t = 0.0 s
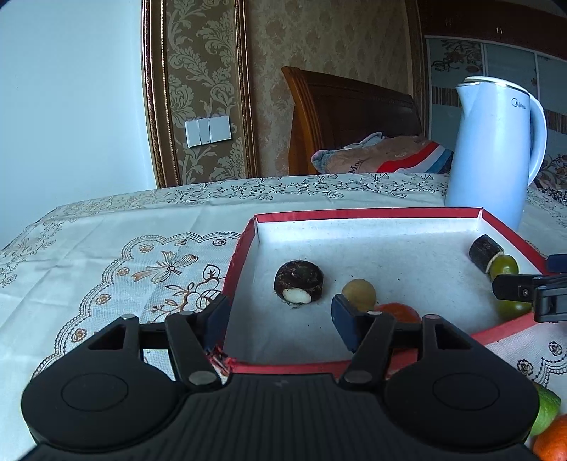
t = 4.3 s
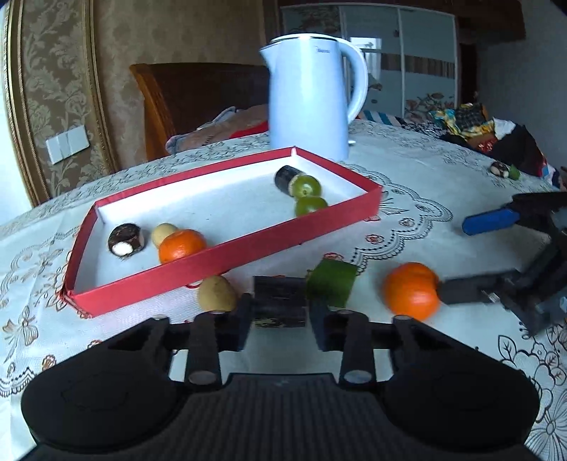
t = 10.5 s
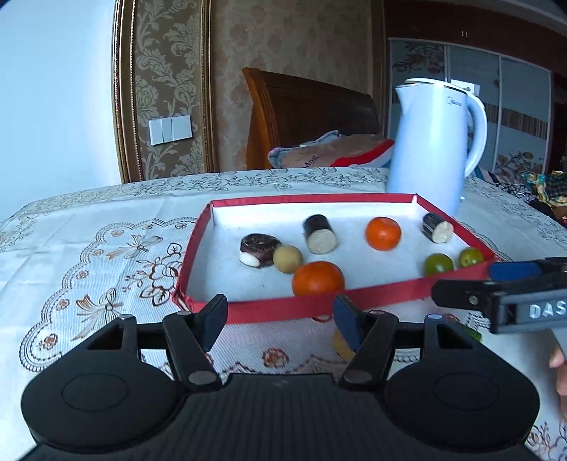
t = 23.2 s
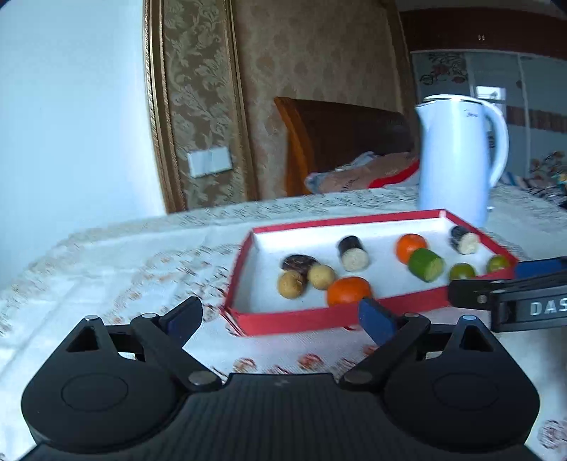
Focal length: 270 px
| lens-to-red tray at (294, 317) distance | 8.3 inches |
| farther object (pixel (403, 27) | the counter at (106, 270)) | pixel (403, 27) |
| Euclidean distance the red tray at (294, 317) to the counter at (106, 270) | 13.8 inches |
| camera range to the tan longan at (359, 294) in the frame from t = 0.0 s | 7.6 inches |
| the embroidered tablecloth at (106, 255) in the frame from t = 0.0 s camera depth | 11.9 inches |
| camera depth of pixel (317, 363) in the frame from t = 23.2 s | 7.6 inches |
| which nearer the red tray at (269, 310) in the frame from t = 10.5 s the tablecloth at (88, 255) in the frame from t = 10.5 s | the red tray |
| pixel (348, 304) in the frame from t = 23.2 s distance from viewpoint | 8.3 inches |
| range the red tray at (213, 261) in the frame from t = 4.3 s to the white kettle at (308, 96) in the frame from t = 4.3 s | 12.9 inches |
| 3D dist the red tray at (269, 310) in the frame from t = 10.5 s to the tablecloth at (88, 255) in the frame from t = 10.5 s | 10.3 inches |
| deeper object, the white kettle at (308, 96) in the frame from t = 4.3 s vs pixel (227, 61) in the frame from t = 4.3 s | pixel (227, 61) in the frame from t = 4.3 s |
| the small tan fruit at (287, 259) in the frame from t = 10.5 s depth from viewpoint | 9.8 inches |
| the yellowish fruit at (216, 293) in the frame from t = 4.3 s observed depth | 6.6 inches |
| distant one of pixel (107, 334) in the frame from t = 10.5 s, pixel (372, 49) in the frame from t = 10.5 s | pixel (372, 49) in the frame from t = 10.5 s |
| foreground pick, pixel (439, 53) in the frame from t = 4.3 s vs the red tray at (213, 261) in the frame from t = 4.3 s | the red tray at (213, 261) in the frame from t = 4.3 s |
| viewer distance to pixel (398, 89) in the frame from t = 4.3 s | 111.0 inches |
